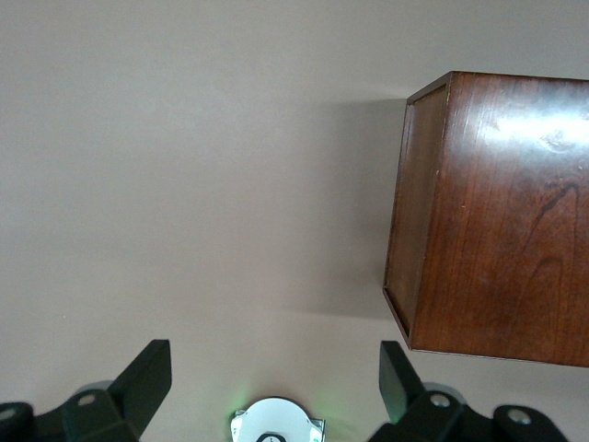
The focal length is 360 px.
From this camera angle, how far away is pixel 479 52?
1.909ft

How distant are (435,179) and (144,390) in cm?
38.3

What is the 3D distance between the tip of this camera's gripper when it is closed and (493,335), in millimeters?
393

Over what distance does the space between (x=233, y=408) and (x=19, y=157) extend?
64.3 cm

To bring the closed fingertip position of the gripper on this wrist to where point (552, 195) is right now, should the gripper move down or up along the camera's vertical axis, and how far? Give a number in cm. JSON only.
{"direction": "up", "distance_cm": 9.6}

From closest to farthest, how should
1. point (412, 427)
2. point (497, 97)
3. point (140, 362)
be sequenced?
point (412, 427) < point (140, 362) < point (497, 97)

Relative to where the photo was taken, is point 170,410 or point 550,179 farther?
point 170,410

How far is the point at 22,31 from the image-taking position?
620mm

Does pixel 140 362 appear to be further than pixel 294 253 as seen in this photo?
No

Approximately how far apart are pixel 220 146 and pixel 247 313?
0.320 metres

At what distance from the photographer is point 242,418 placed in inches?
28.12

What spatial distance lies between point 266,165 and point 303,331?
0.327 metres

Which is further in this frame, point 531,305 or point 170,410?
point 170,410

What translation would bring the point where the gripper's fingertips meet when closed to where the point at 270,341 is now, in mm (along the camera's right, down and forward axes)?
(-44, 167, 539)

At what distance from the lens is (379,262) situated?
0.659 meters

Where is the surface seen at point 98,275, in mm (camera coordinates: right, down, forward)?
(-393, 100, 698)

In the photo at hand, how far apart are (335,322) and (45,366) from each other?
615 mm

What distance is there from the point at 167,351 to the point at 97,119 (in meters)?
0.621

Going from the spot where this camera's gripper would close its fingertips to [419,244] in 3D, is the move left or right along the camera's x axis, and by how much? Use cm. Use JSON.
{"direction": "right", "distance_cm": 16.9}

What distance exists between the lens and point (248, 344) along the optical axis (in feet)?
2.322

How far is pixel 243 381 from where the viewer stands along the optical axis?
725 mm

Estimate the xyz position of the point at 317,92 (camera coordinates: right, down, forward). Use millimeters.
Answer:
(34, -226, 609)

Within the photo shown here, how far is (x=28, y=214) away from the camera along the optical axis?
26.85 inches

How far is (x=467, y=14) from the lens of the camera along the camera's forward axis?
573 millimetres

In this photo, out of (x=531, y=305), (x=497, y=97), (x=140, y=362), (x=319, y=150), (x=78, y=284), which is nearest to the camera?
(x=140, y=362)

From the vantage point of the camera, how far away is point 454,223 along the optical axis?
426mm

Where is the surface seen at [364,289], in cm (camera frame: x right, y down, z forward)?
(12.7, 12.1, 67.0)
